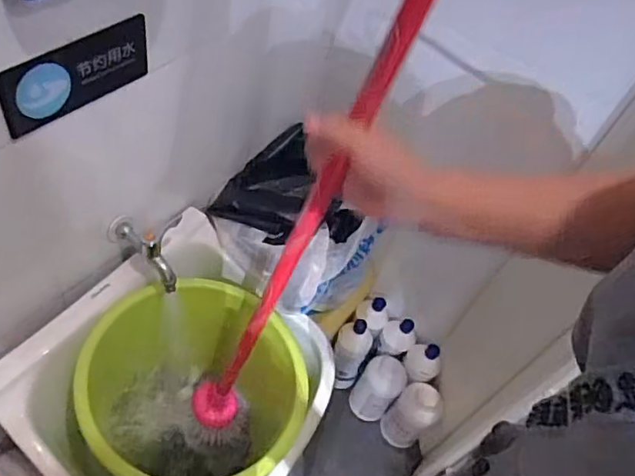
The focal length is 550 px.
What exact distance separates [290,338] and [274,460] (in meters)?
0.178

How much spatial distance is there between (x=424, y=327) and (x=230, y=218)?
1.896 ft

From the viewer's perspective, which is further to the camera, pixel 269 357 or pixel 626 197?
pixel 269 357

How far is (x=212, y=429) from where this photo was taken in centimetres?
89.9

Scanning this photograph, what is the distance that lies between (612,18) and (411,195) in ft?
1.222

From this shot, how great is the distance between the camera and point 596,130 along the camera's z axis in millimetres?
787

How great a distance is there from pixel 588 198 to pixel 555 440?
0.659ft

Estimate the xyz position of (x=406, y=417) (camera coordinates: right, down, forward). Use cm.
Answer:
(18.4, 38.3, 122.1)

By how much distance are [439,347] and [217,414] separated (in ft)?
1.709

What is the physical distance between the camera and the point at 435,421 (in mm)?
1201

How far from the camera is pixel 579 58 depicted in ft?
2.303

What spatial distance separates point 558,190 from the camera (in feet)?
1.464

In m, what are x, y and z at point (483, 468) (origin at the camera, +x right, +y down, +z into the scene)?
(0.133, 0.187, 0.472)

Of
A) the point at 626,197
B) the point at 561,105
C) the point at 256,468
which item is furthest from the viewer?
the point at 561,105

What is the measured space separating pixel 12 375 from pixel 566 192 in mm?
673

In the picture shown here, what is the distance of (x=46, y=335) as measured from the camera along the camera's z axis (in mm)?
722

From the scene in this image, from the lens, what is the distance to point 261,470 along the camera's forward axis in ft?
2.270

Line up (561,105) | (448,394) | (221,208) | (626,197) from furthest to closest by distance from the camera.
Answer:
(448,394)
(221,208)
(561,105)
(626,197)

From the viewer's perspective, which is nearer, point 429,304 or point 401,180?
point 401,180

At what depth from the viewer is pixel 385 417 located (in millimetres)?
1328

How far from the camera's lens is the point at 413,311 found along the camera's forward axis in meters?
1.248

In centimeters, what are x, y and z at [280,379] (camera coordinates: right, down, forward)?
(-6.5, 24.0, 94.1)
